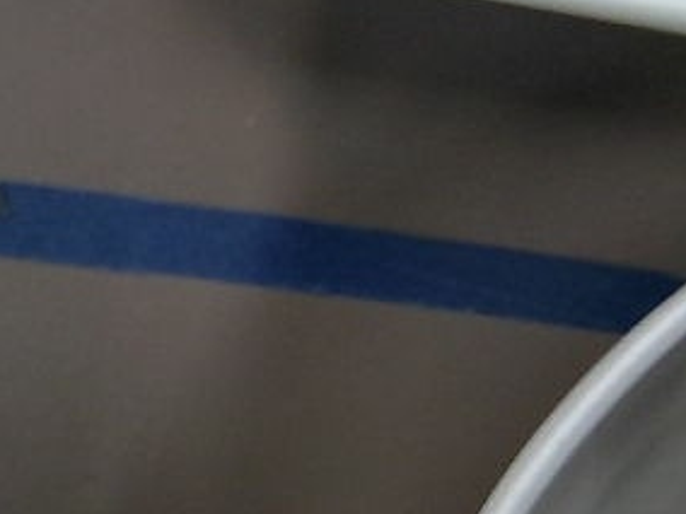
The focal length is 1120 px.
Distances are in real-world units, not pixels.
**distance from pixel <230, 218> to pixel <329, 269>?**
1.6 centimeters

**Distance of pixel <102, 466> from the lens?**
15.0 centimeters

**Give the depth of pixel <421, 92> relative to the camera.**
15.6 centimeters

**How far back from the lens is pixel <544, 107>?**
16.1 centimeters

